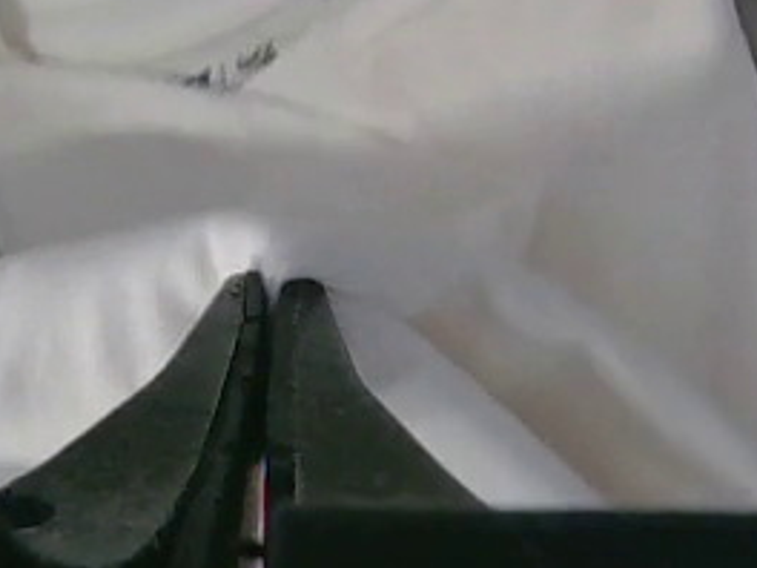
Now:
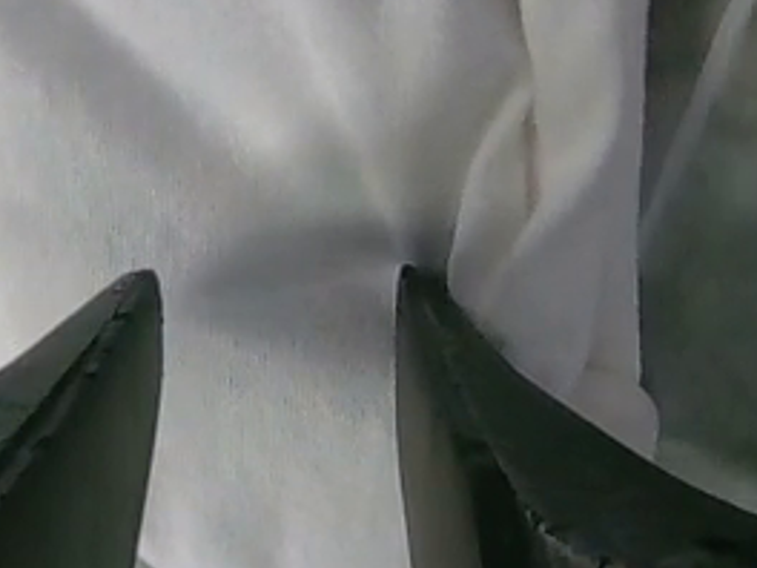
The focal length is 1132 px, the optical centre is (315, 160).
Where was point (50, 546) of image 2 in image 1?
on the gripper
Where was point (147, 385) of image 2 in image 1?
on the gripper
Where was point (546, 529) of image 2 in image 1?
on the gripper
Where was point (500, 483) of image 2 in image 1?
on the gripper
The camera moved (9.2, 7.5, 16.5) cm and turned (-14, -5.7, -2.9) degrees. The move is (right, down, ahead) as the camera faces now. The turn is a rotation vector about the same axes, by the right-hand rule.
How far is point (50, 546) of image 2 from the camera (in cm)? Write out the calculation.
Same point in image 1: it moves with the camera, so can't triangulate
Depth by eye: about 9.0 cm
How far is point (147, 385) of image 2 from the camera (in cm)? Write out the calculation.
Same point in image 1: it moves with the camera, so can't triangulate
Depth by eye: about 13.7 cm
